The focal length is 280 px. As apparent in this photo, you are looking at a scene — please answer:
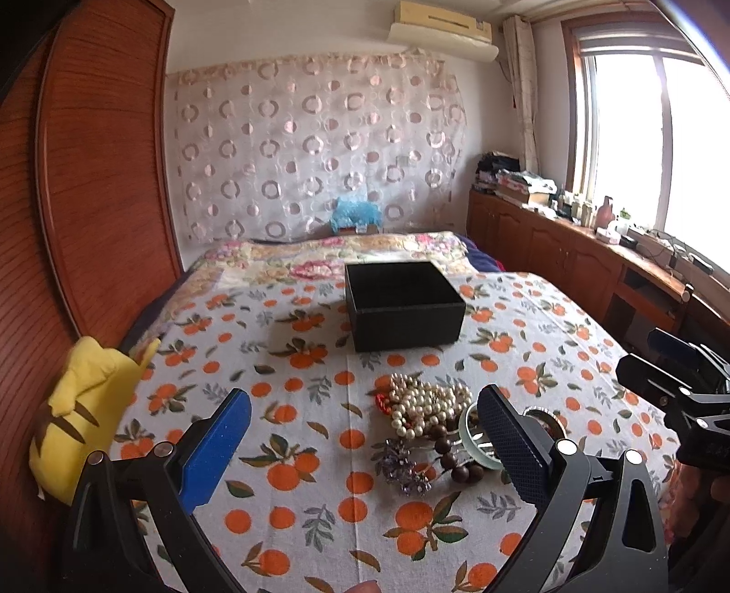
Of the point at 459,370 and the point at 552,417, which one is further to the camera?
the point at 459,370

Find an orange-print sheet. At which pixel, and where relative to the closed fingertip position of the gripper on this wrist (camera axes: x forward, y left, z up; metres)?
(292, 461), offset (0.070, 0.058, -0.089)

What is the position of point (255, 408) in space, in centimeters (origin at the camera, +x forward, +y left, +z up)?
(24.4, 10.5, -9.5)

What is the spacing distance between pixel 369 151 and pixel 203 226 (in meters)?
1.424

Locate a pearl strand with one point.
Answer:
(424, 402)

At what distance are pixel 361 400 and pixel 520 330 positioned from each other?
0.818ft

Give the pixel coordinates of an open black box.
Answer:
(402, 304)

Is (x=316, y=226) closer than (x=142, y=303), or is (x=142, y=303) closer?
(x=142, y=303)

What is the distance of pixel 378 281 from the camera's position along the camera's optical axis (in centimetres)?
40.2

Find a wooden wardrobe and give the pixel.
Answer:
(105, 183)

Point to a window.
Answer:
[639, 137]

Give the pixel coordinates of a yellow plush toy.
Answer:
[87, 406]

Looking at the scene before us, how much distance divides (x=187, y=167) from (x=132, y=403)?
2.141 m

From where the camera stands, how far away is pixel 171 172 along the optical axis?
160.1 centimetres

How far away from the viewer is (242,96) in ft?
4.766

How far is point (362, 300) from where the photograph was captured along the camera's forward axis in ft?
1.335

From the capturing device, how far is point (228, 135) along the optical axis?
158.9 centimetres

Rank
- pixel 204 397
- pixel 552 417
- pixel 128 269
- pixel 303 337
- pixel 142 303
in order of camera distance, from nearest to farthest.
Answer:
pixel 552 417, pixel 204 397, pixel 303 337, pixel 128 269, pixel 142 303

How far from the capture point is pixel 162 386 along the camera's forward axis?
253 mm

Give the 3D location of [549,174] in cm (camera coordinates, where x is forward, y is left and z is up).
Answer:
(162.2, -141.4, 104.3)

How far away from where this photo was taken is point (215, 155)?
164.4cm

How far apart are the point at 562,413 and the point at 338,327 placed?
29.0 cm

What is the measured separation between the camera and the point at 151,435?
0.197 m
